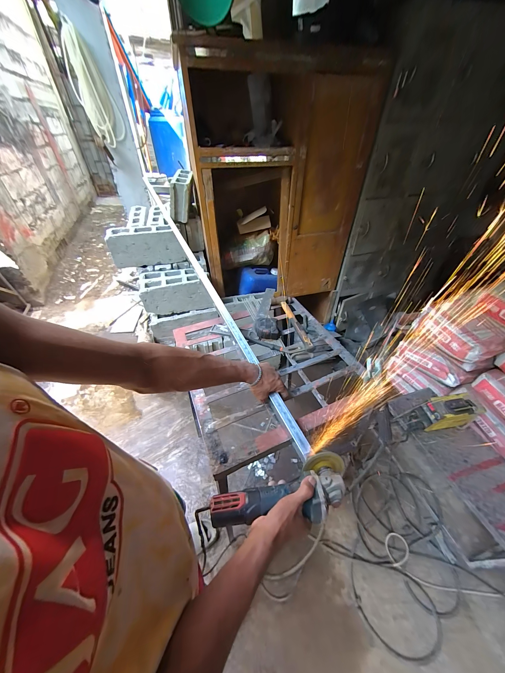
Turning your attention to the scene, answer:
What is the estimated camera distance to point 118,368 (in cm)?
33.2

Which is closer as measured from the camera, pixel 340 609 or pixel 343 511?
pixel 340 609

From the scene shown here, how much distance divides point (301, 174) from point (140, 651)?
1.608 meters

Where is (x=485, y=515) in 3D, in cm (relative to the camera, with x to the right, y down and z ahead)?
(92.0, 70.7, 89.9)

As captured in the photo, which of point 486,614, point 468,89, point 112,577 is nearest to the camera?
point 112,577

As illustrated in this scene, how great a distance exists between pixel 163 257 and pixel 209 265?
271mm

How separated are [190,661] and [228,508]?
179 mm

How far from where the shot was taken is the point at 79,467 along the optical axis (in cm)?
21.9

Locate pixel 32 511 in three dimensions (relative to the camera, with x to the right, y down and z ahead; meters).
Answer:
(-0.173, 0.137, 0.178)

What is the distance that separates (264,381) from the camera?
0.568 metres

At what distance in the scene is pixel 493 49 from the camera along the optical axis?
1.036 meters

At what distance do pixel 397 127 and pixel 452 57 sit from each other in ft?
0.909

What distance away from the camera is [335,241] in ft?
5.040

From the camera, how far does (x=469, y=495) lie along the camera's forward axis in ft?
3.137

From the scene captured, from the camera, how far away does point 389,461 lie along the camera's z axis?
4.245 feet

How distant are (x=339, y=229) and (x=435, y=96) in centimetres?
71.6

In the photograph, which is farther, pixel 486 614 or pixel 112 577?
pixel 486 614

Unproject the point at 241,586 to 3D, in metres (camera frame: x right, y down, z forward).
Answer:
(-0.016, 0.349, 0.317)

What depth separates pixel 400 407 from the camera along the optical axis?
1.261 m

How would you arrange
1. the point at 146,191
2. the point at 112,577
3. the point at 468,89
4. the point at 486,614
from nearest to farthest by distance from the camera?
the point at 112,577
the point at 486,614
the point at 468,89
the point at 146,191

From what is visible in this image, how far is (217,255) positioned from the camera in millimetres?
1380

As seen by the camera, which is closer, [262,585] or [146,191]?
[262,585]

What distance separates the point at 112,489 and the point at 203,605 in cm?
21.1
